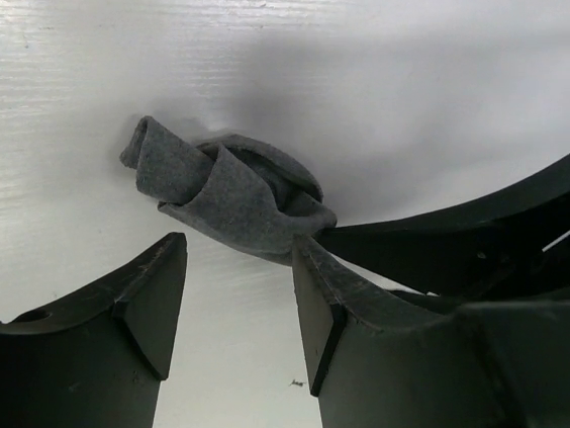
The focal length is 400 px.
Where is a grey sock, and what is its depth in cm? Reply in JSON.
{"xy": [233, 187], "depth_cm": 17.5}
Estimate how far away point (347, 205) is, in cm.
24.1
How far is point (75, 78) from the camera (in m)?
0.16
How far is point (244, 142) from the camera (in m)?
0.19
